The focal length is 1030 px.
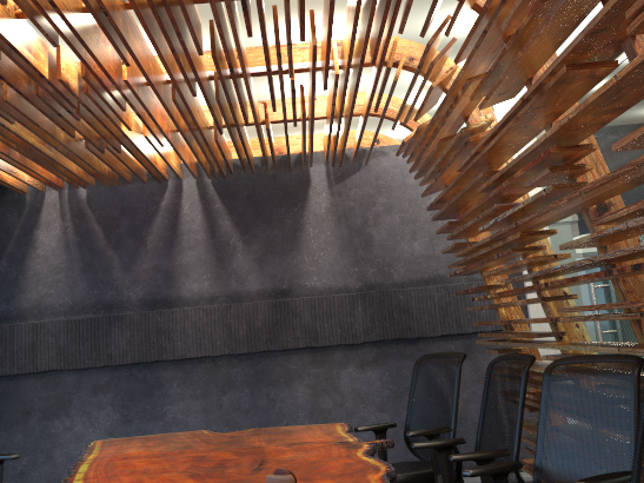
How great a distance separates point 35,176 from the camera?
8982mm

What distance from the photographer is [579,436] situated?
4.65 meters

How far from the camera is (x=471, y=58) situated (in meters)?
5.22

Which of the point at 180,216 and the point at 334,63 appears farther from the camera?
the point at 180,216

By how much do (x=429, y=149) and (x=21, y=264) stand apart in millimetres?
4337

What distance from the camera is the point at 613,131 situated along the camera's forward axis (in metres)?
7.51

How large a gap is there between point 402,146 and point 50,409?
4.10 metres

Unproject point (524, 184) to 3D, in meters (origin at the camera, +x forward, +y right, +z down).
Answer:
(5.20, 1.01, -0.29)

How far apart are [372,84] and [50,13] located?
2702mm

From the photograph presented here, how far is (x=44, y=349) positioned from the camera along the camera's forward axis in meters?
9.78

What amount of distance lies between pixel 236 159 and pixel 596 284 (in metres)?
3.52

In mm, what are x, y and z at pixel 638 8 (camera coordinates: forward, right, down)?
(3065, 957, -693)

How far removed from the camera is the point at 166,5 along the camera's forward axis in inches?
180

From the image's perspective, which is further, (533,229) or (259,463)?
(533,229)

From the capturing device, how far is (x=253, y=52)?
6.71 meters

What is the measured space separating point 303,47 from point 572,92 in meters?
2.73

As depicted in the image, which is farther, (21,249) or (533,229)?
(21,249)

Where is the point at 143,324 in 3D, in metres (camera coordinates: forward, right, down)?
(9.82, -1.65, 0.75)

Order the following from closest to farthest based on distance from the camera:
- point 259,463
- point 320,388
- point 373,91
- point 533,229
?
point 259,463 → point 533,229 → point 373,91 → point 320,388

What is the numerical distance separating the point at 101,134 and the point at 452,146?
2503 millimetres

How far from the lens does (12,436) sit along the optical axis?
9745 mm

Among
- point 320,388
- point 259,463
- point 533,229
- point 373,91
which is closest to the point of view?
point 259,463

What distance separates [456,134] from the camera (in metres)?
6.91
